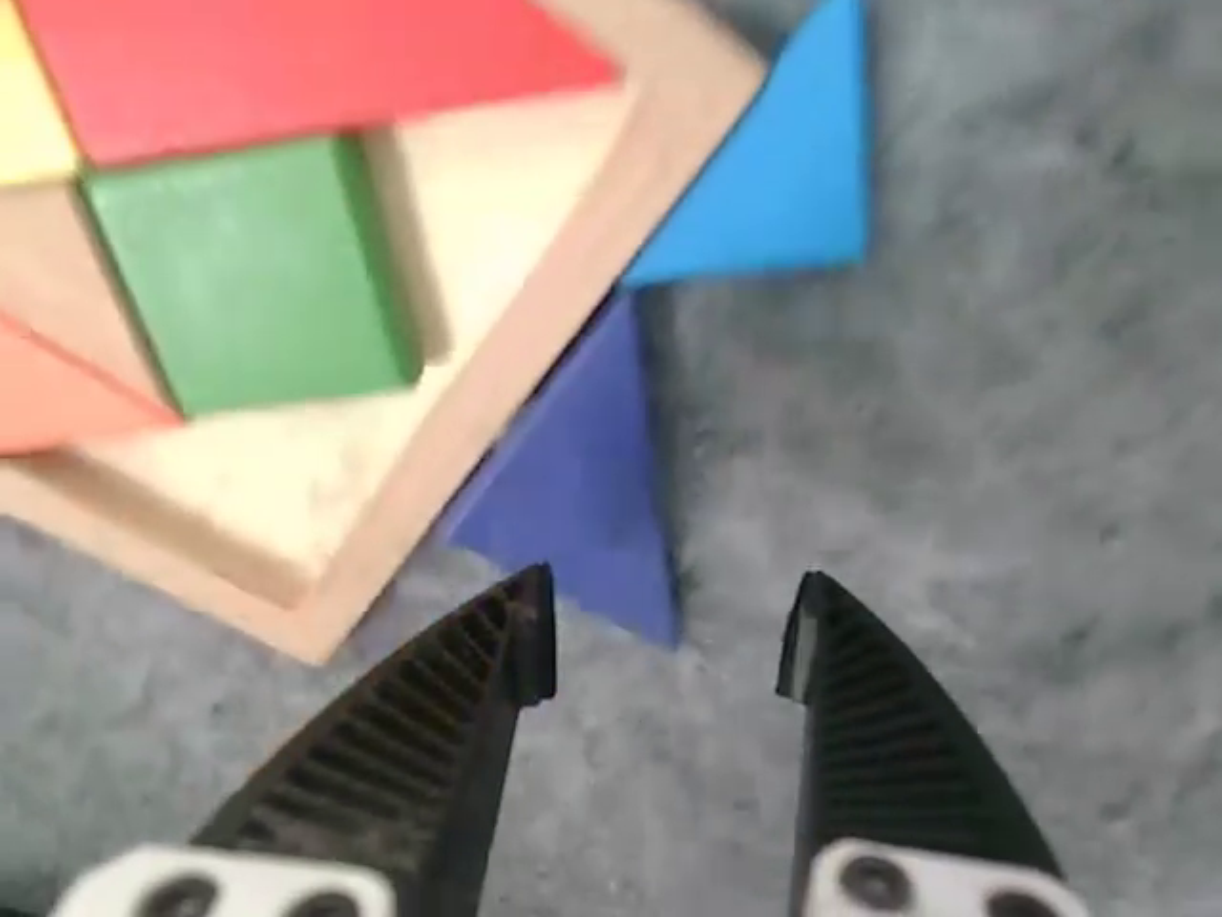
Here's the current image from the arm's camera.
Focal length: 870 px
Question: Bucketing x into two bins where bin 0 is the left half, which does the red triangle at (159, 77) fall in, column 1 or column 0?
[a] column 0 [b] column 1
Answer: a

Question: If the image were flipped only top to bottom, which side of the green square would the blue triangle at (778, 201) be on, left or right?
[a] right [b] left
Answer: a

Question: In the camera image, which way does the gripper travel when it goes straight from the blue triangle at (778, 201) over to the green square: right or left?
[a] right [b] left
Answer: b

